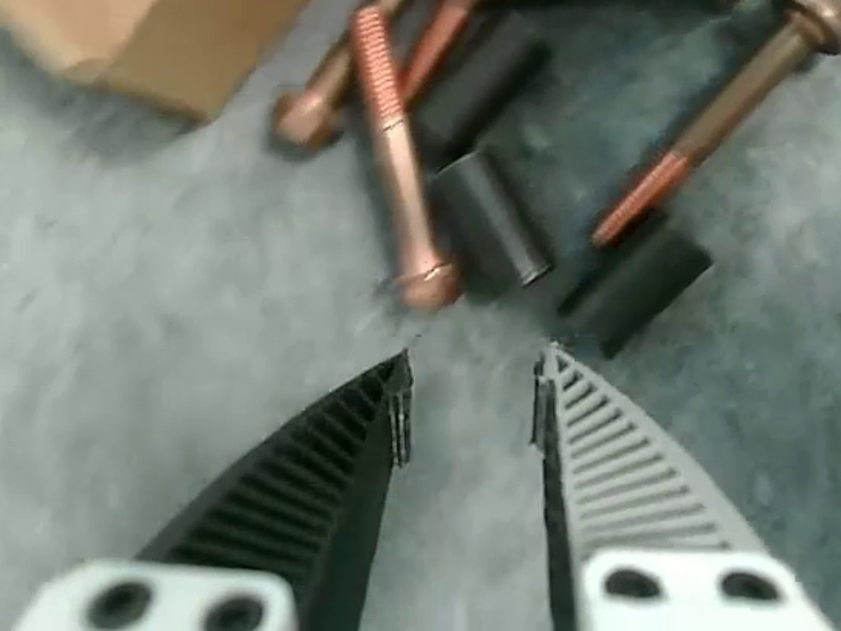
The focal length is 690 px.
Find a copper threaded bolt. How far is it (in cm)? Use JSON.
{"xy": [429, 277], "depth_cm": 17.2}
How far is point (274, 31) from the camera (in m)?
0.193
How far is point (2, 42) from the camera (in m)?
0.224
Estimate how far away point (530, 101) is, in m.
0.180
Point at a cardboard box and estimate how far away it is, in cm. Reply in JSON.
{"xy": [161, 2], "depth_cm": 15.5}
